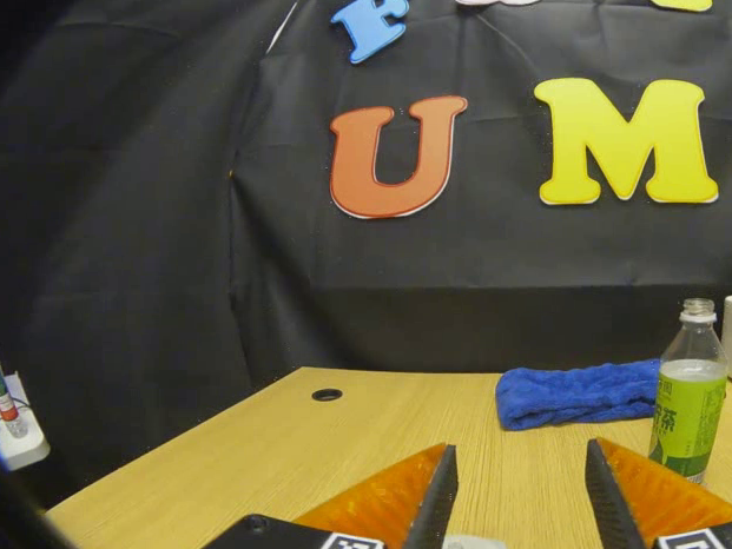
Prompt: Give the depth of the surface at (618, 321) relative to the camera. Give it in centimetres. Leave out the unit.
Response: 51.3

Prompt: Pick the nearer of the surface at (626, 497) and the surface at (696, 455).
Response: surface at (626, 497)

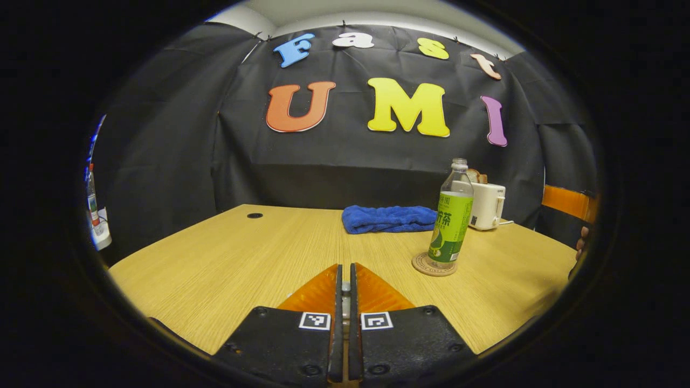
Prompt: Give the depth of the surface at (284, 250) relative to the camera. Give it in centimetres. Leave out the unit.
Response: 30.8

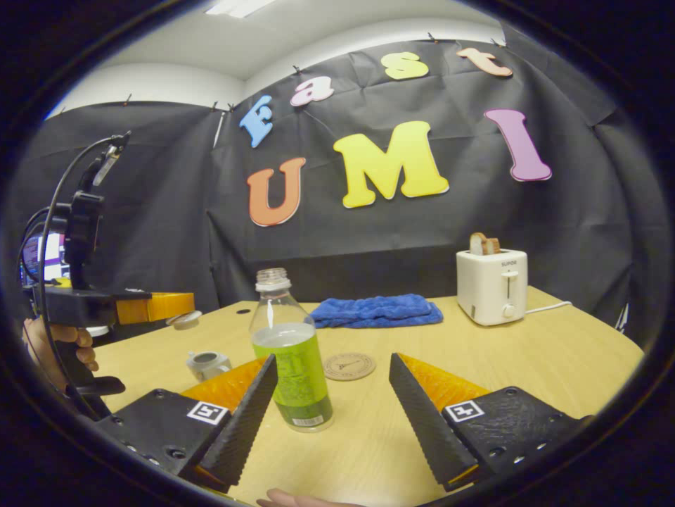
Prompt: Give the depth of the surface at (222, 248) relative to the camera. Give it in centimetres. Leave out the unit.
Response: 111.3

